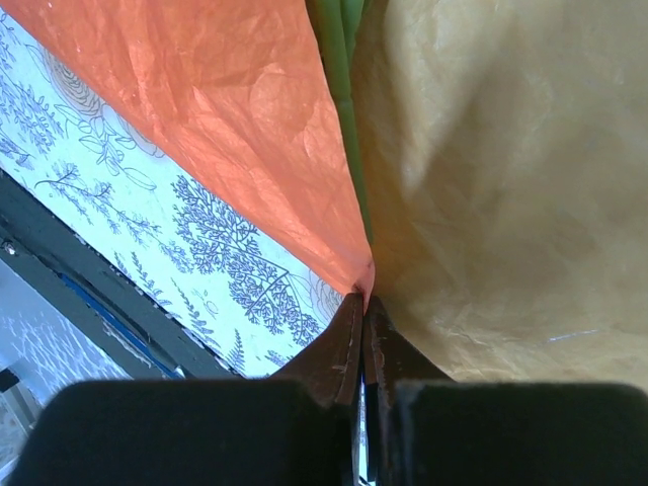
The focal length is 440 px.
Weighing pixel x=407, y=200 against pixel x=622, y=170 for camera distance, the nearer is pixel x=622, y=170.
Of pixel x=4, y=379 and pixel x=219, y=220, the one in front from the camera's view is pixel x=219, y=220.
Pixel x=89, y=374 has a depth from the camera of 41.6 cm.
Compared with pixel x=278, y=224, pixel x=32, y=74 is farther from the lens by 5.9 cm.
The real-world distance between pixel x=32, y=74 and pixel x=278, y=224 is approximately 14.4 cm.
